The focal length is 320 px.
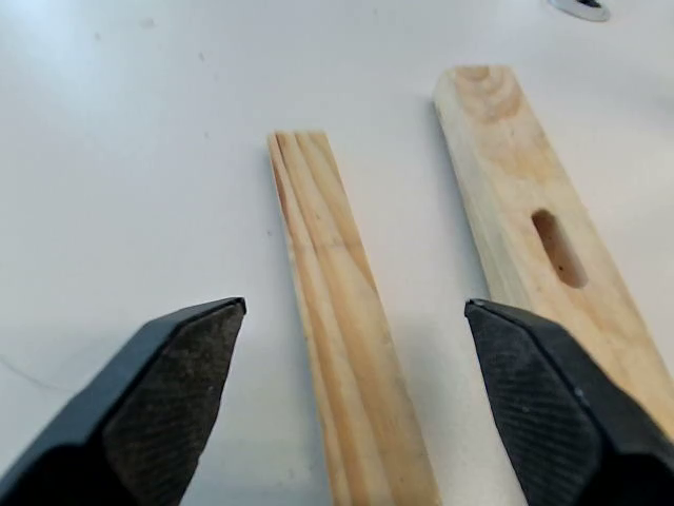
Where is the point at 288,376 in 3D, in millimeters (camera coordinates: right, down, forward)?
(-19, 31, 100)

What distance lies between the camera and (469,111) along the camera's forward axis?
14.4 cm

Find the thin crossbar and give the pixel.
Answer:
(343, 316)

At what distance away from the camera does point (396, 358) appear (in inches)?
3.98

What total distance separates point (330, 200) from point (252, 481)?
0.095 m

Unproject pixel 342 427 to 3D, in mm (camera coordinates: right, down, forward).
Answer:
(-1, 42, 91)

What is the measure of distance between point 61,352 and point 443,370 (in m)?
0.120

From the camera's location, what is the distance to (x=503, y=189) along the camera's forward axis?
12.5 cm

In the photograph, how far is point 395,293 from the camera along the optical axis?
0.118m

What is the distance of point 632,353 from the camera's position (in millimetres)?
102

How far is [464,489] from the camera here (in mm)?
93

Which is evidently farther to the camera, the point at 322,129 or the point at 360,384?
the point at 322,129

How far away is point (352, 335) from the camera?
0.102 metres

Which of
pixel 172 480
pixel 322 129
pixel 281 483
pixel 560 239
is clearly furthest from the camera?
pixel 322 129

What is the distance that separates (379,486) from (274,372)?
43mm

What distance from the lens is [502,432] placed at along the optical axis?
0.257 ft

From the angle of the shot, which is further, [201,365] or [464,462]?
[464,462]
